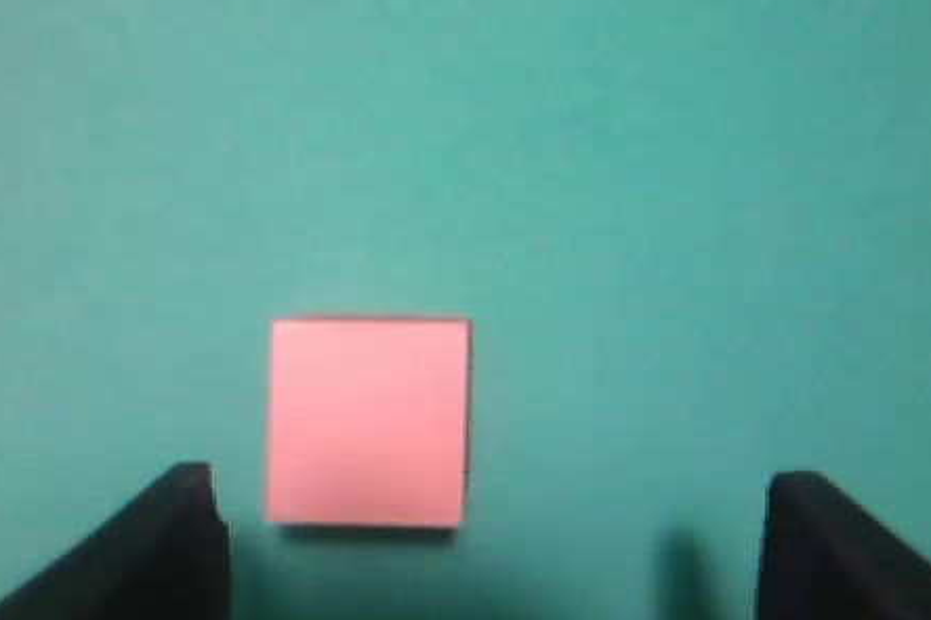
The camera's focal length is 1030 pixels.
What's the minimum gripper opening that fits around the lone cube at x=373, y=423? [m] Around 0.030 m, I'd say.
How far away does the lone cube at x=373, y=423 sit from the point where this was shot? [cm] About 15.8 cm.
